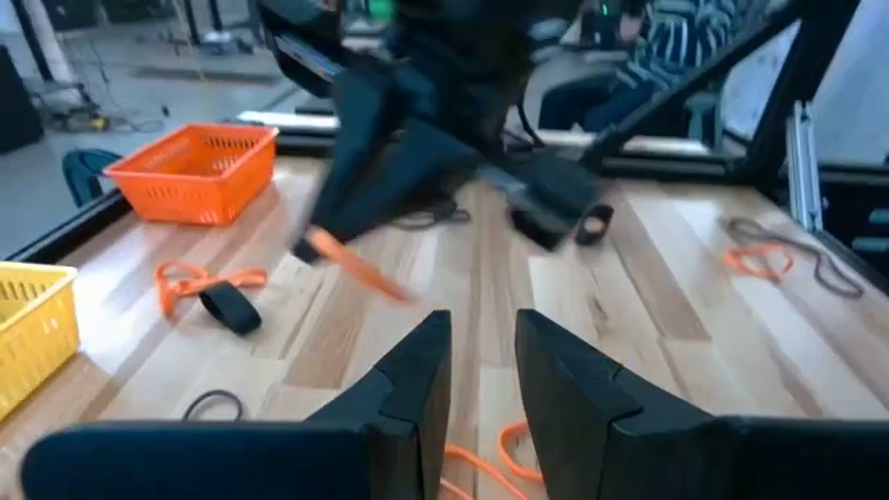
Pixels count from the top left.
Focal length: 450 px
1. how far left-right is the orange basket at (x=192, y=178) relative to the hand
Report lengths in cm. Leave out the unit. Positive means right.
-24.8
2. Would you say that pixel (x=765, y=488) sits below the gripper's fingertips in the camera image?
yes
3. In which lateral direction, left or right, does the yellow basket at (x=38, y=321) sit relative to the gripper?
left
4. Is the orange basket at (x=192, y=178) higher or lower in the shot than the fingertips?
higher
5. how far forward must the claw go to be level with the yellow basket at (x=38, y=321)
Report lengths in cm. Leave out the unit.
13.4
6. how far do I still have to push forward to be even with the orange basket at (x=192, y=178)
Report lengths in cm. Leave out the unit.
31.7
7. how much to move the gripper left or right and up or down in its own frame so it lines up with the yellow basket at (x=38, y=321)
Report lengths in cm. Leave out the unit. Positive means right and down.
[-25.0, 7.1]
